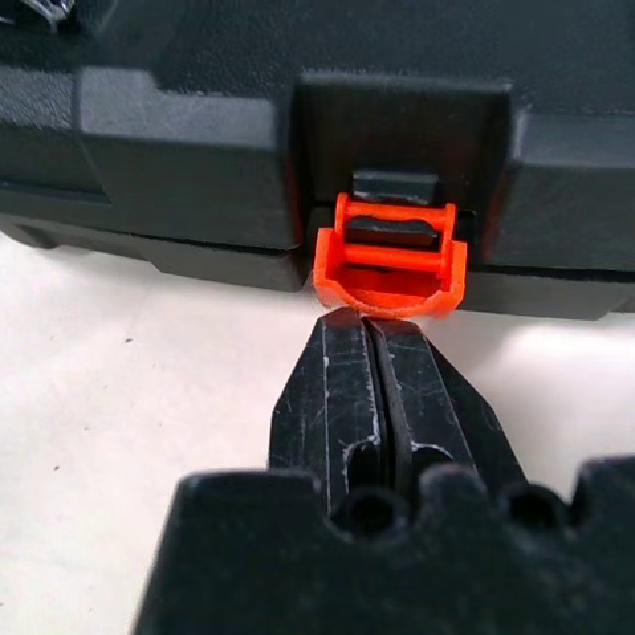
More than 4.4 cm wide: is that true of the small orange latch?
no
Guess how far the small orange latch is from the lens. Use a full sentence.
Measured from the camera, the small orange latch is 10.3 cm away.
